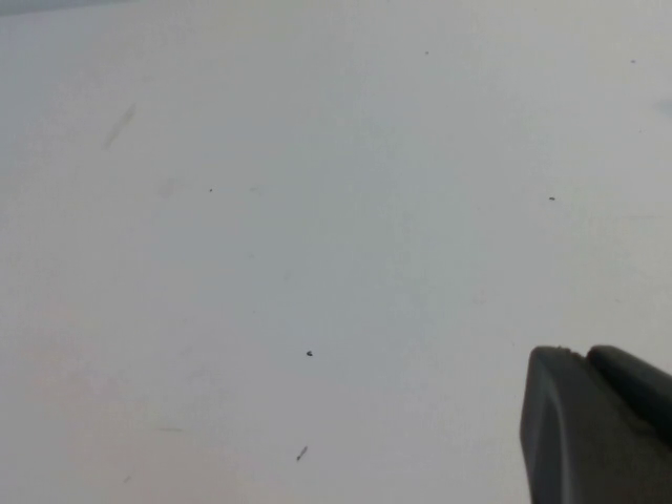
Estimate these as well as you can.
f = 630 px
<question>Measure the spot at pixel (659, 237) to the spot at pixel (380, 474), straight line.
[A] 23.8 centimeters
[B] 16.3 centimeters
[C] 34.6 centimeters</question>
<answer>B</answer>
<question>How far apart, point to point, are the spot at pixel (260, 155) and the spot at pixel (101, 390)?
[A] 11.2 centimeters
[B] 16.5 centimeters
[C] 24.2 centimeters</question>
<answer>B</answer>
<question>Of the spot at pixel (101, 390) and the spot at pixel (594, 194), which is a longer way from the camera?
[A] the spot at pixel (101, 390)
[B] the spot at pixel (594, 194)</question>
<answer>B</answer>
